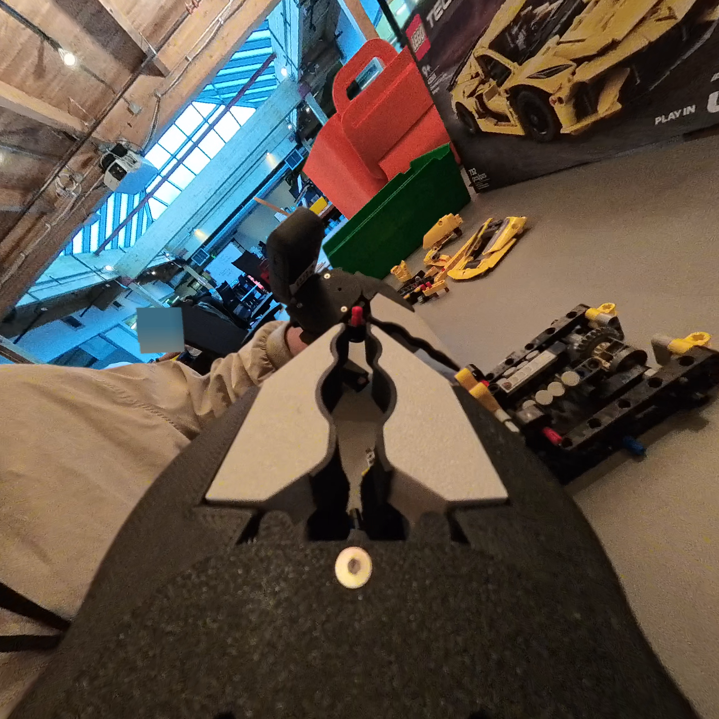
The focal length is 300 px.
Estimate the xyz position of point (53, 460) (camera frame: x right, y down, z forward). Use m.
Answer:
(-0.288, 0.095, 0.283)

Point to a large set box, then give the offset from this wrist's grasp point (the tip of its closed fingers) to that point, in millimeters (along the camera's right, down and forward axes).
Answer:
(583,78), offset (228, -270, 153)

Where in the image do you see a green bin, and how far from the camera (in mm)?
(400, 218), 537 mm

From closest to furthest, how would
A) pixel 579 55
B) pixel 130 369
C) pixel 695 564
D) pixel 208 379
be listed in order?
pixel 695 564, pixel 579 55, pixel 130 369, pixel 208 379

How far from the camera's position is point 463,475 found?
0.224 feet

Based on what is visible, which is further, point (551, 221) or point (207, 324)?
point (207, 324)

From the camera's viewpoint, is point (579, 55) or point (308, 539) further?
point (579, 55)

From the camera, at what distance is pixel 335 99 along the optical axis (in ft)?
2.10

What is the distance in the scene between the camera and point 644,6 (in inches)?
9.51

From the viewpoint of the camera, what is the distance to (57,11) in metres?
2.68

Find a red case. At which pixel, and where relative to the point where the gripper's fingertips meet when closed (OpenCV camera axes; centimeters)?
(373, 128), offset (3.1, -48.6, 50.3)

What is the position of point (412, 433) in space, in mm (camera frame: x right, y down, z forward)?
(14, 19, 79)

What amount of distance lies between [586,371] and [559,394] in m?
0.02

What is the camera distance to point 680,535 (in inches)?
4.80

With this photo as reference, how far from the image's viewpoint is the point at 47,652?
21.4 centimetres

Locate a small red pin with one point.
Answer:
(356,314)

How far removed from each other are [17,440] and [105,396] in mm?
96

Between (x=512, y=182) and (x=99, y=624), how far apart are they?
0.59 m

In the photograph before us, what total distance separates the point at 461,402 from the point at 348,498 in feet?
0.66

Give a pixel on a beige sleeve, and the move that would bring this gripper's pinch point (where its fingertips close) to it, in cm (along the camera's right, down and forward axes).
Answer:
(117, 408), offset (-29.3, 7.5, 21.3)

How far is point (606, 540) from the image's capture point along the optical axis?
0.443 ft

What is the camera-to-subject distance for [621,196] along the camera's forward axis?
284mm
